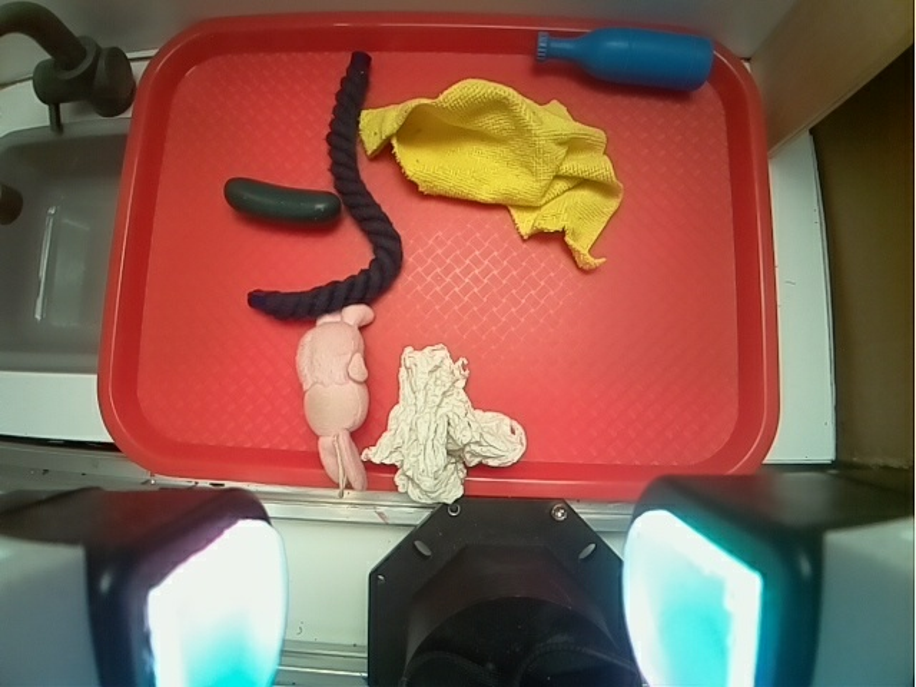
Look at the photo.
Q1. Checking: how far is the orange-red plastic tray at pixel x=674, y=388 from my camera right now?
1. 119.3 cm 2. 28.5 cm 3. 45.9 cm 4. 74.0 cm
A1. 2

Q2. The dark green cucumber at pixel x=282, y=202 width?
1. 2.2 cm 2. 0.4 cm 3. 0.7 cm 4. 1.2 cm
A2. 1

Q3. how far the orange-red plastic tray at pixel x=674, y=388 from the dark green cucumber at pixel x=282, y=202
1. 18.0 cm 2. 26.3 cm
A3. 2

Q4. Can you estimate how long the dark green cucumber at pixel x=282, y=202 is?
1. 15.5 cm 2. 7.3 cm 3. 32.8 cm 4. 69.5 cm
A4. 2

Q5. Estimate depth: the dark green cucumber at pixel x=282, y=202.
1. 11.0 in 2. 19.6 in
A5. 1

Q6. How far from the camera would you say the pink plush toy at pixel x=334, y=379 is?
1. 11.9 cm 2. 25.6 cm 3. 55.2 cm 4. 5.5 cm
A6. 2

